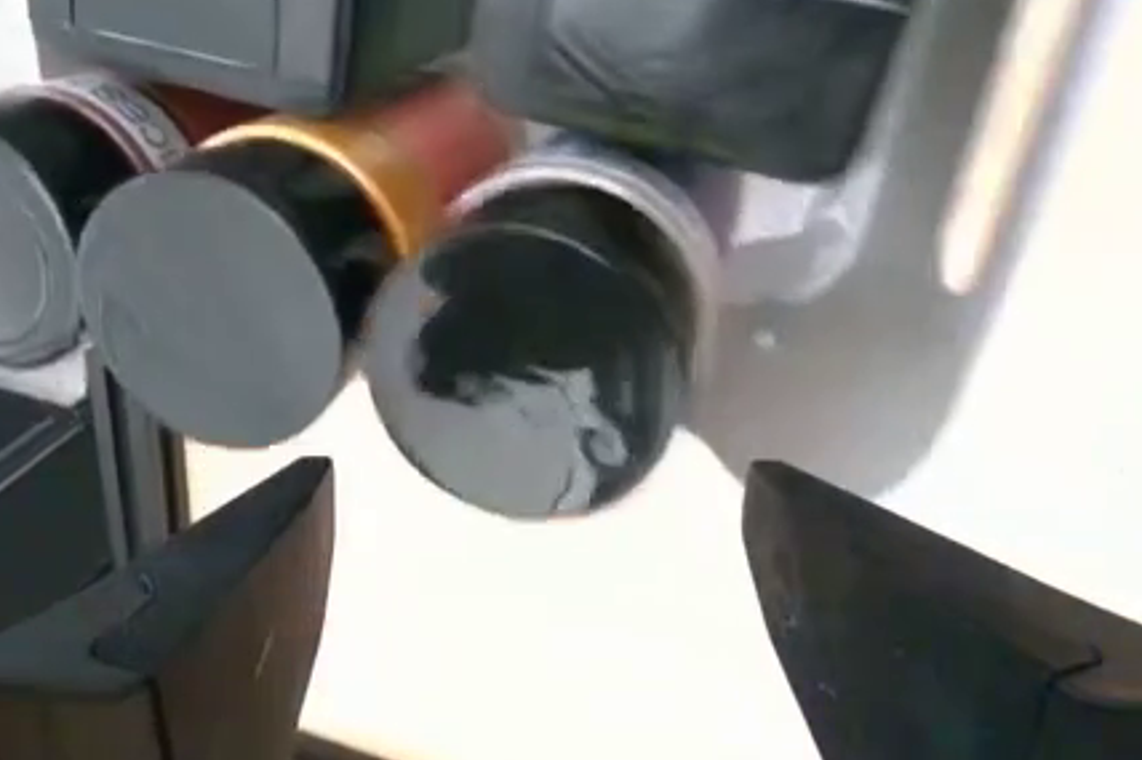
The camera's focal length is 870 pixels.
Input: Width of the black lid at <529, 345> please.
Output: 4.1 cm
